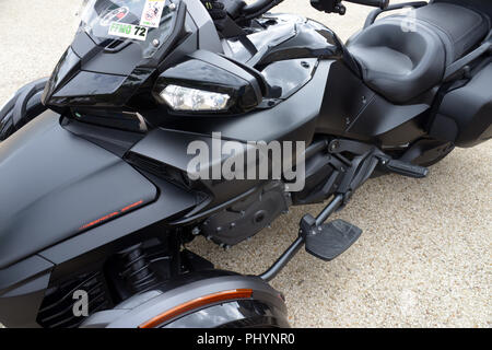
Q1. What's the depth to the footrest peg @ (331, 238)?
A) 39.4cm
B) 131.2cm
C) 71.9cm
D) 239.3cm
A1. D

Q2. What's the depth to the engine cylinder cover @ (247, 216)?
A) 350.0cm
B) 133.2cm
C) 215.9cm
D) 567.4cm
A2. C

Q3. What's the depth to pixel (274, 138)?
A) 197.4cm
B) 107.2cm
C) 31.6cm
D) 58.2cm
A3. A

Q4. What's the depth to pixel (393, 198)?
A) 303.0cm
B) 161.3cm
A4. A

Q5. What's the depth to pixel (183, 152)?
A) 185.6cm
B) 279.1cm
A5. A

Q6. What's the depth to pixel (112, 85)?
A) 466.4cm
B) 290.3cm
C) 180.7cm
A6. C

